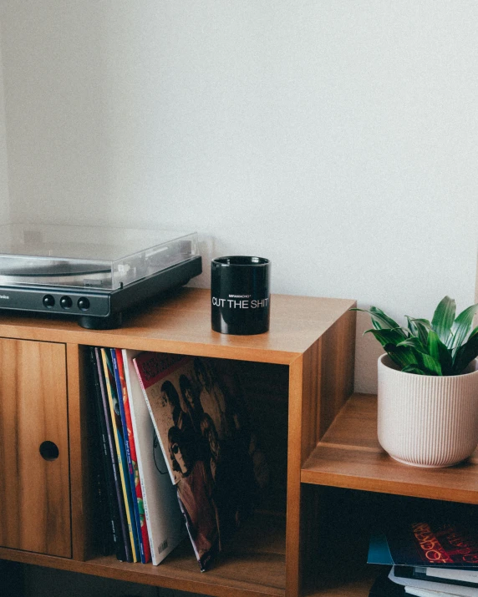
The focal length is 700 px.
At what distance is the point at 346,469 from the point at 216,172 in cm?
59

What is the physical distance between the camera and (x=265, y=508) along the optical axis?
119 cm

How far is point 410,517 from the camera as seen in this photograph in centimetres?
105

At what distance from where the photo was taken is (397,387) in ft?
2.90

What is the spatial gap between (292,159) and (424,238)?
10.1 inches

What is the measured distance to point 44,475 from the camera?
1.01 metres

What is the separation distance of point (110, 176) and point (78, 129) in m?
0.11

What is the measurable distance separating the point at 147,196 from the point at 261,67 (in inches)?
12.2

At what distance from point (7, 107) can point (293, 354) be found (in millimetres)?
836

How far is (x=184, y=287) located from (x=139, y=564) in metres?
0.49

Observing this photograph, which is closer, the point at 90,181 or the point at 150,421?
the point at 150,421

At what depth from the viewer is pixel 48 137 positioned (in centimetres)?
134

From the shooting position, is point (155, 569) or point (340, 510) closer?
point (155, 569)

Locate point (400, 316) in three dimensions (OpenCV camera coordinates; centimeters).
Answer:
(27, 3, 116)

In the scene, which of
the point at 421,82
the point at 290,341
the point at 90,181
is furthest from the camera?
the point at 90,181

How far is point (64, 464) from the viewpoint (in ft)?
3.28

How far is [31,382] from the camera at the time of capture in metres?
0.99

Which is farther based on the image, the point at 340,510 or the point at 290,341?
the point at 340,510

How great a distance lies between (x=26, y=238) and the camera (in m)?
1.18

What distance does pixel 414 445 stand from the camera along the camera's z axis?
2.89 feet

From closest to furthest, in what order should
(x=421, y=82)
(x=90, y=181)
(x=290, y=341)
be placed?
(x=290, y=341), (x=421, y=82), (x=90, y=181)

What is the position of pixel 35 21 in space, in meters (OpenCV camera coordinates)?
(-0.38, -0.52, 1.30)

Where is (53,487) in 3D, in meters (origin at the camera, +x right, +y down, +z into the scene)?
(-0.27, 0.27, 1.01)
